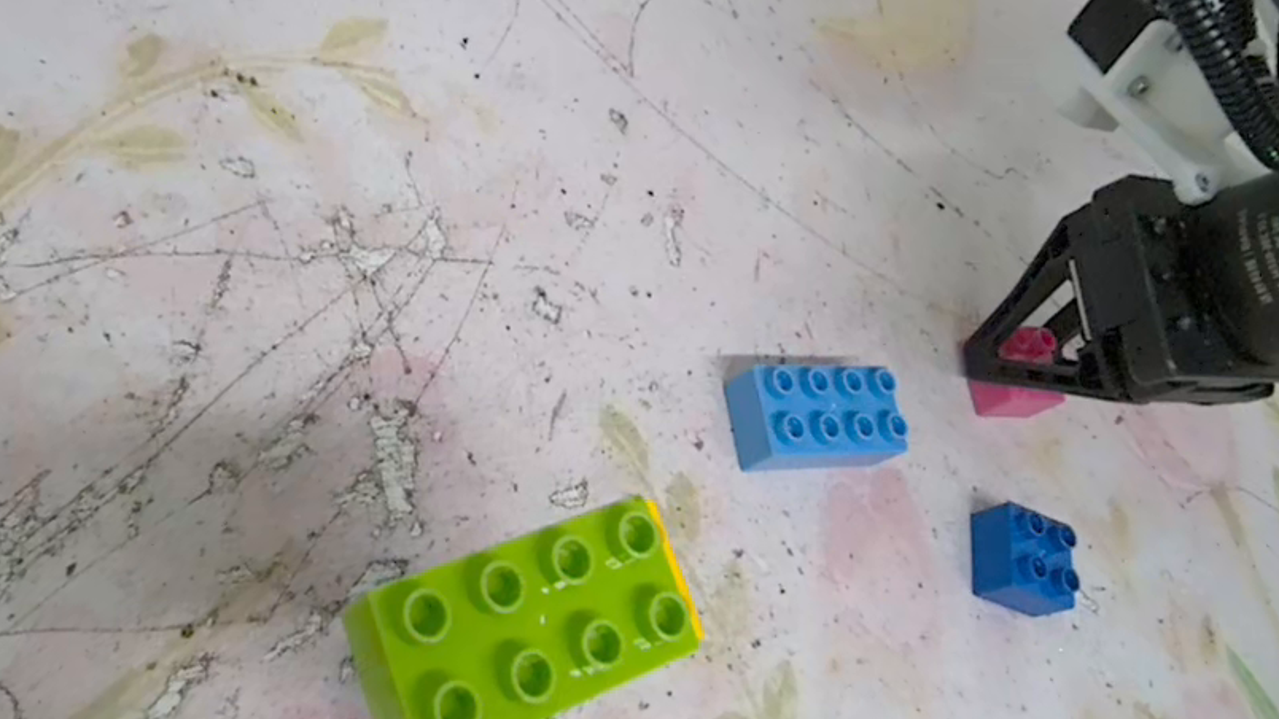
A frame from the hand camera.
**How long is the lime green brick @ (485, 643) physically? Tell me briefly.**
Lengthwise, the lime green brick @ (485, 643) comes in at around 6.7 cm.

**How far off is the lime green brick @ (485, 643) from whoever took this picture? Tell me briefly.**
The lime green brick @ (485, 643) sits 19.8 cm from the camera.

